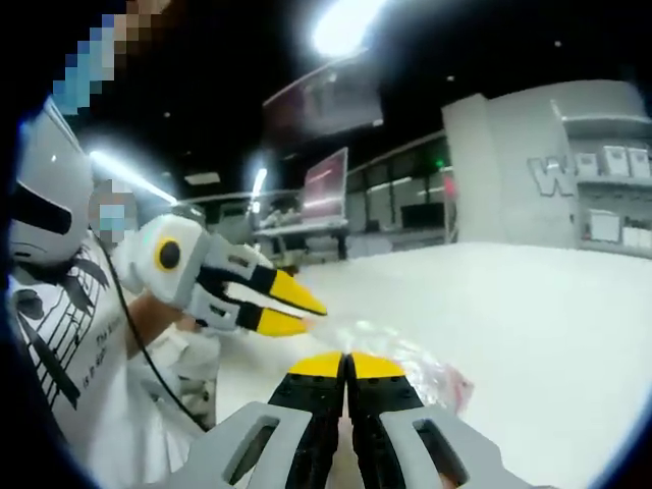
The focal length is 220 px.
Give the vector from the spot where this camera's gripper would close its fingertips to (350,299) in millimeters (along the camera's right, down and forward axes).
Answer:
(5, 26, 236)

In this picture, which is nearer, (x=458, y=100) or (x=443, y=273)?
(x=443, y=273)

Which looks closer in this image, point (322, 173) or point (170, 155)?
point (322, 173)

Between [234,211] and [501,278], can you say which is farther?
[234,211]

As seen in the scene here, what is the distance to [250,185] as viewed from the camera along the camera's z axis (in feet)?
14.537

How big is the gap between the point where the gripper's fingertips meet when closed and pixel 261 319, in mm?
79

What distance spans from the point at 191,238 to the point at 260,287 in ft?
0.242

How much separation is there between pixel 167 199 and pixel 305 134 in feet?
16.170

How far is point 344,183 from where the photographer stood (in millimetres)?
656

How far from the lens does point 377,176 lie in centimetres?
433.8

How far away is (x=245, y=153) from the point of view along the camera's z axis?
3584 millimetres

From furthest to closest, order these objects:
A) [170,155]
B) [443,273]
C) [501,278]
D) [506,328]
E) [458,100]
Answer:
[170,155] → [458,100] → [443,273] → [501,278] → [506,328]

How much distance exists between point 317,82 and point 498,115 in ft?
9.956

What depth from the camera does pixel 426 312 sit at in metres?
0.277

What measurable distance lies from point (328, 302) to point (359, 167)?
4733mm

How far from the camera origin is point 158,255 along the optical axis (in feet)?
0.403

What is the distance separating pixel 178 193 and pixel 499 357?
552.6cm

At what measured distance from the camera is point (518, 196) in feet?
6.954

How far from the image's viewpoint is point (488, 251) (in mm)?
766

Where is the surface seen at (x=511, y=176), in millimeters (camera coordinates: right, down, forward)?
(2337, -1026, 2142)

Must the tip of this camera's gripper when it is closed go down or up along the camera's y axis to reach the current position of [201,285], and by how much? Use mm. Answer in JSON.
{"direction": "up", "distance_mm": 24}

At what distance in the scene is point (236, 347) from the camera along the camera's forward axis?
0.664ft

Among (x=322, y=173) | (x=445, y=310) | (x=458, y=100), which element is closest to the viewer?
(x=445, y=310)

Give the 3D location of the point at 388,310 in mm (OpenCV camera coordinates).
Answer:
(69, 86, 302)

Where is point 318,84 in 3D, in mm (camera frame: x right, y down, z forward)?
(-89, -645, 643)

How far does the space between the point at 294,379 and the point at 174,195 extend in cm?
547.6

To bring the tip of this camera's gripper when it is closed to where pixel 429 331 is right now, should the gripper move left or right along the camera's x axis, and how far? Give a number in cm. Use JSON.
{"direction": "right", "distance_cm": 9.1}
